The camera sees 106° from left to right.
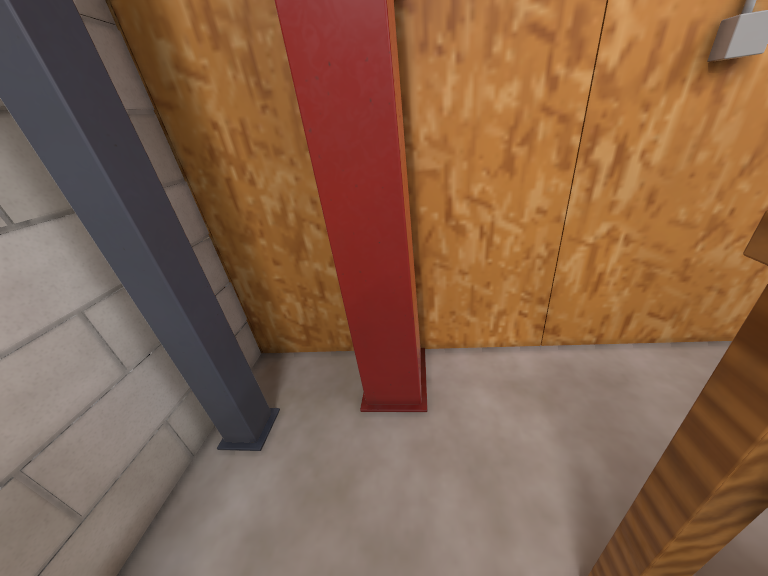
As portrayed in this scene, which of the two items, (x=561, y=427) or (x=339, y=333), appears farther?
(x=339, y=333)

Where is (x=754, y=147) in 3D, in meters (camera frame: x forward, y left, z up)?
(0.803, -1.023, 0.388)

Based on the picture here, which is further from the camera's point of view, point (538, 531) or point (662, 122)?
point (662, 122)

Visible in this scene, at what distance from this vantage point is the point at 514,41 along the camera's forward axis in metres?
0.739

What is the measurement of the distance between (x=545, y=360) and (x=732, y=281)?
657mm

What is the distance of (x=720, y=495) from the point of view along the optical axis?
0.300 meters

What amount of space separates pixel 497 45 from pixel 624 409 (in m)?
1.138

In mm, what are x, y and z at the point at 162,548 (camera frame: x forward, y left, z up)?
(761, 579, -681)

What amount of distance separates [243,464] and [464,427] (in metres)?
0.721

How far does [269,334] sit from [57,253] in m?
0.773

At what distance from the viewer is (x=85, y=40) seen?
1.742 ft

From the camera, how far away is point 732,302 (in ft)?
3.411

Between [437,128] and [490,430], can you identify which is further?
[490,430]

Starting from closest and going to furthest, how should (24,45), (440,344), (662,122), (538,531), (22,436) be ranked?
(24,45) → (22,436) → (538,531) → (662,122) → (440,344)

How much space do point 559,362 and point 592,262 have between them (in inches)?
15.73

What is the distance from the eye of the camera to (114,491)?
72.5cm

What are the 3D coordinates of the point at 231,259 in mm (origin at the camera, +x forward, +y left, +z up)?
(1145, 600, 112)

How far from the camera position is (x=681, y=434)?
0.335 m

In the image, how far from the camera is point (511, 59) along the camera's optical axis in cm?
75.7

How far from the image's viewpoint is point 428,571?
2.168 feet

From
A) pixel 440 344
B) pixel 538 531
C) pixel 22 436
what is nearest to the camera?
pixel 22 436

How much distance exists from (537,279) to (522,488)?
664 mm

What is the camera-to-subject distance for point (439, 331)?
4.032 feet
